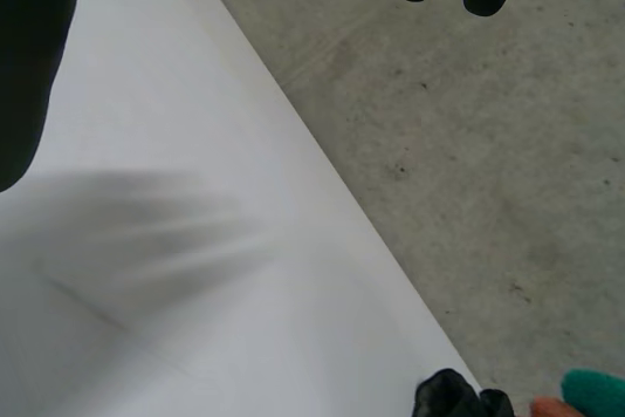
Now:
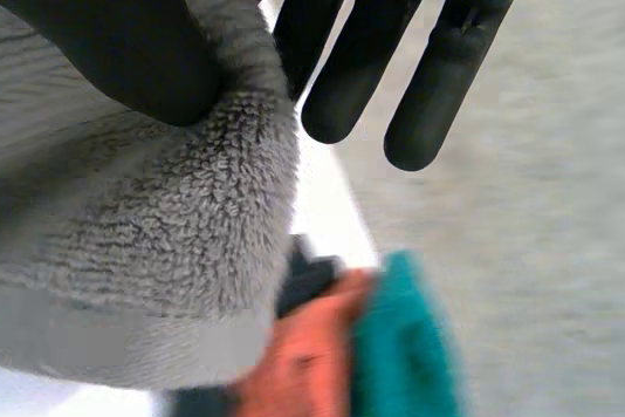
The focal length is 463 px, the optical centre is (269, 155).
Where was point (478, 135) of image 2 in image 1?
[563, 228]
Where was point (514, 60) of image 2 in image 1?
[579, 148]
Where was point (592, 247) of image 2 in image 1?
out of view
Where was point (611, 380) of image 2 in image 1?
out of view
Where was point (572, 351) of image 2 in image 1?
out of view
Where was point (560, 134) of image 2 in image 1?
out of view
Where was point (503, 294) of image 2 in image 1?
out of view
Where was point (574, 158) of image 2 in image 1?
out of view
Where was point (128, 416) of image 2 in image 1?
out of view
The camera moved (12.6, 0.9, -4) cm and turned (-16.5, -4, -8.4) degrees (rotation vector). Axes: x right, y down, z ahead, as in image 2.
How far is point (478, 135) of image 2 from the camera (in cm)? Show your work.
In image 1: (563, 228)
Lens distortion: small
Corrected for the turn = (563, 228) rotated by (16.5, 4, 8.4) degrees = (600, 140)
Disparity in x = 600 - 478 = 122 px
Pixels from centre = 600 - 269 = 331 px
Depth = (focal length * move right - pixels from centre * move ahead) / disparity = (463 * 12.6 - 331 * (-4)) / 122 = (5833.8 - (-1324)) / 122 = 7157.8 / 122 = 58.7 cm
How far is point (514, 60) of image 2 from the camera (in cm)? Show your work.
In image 1: (579, 148)
Lens distortion: small
Corrected for the turn = (579, 148) rotated by (16.5, 4, 8.4) degrees = (647, 60)
Disparity in x = 647 - 514 = 133 px
Pixels from centre = 647 - 269 = 378 px
Depth = (focal length * move right - pixels from centre * move ahead) / disparity = (463 * 12.6 - 378 * (-4)) / 133 = (5833.8 - (-1512)) / 133 = 7345.8 / 133 = 55.2 cm
